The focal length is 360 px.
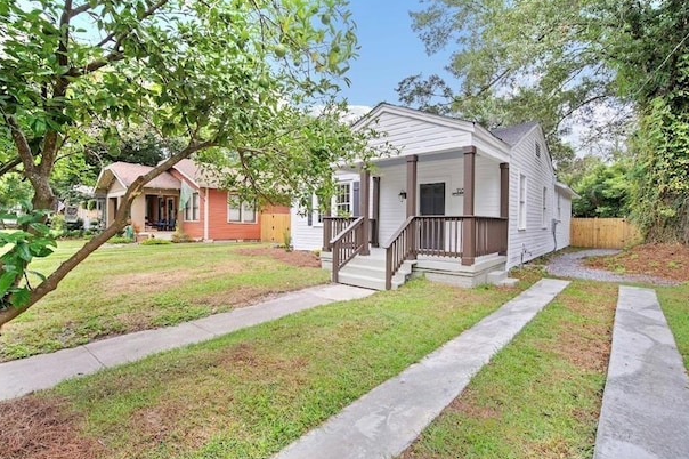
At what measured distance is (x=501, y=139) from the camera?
29.2ft

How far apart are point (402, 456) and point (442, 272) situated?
18.0 feet

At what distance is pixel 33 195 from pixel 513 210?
9643mm

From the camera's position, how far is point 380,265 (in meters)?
7.78

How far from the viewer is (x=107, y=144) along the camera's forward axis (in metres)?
2.76

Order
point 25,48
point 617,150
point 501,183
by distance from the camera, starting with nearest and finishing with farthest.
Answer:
point 25,48 < point 501,183 < point 617,150

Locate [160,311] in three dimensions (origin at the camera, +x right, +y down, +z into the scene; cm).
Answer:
(-272, 120, 524)

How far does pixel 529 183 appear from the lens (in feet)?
34.9

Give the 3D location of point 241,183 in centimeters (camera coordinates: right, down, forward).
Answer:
(-119, -53, 410)

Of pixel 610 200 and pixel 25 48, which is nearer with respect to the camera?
pixel 25 48

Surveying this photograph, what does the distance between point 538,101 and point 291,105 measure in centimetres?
1399

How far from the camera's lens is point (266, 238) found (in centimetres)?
1886

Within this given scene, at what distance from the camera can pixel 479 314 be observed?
5174mm

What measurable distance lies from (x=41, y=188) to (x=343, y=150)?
2.29 meters

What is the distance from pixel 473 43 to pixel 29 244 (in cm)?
1730

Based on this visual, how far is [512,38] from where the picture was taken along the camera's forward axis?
37.3 feet

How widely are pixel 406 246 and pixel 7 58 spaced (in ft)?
21.8

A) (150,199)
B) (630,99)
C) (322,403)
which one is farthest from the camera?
(150,199)

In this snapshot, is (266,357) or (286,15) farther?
(266,357)

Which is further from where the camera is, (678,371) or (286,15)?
(678,371)

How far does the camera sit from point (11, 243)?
67.4 inches

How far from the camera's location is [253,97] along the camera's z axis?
8.46ft

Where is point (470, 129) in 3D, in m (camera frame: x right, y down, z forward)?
(2.50, -1.98, 7.08)
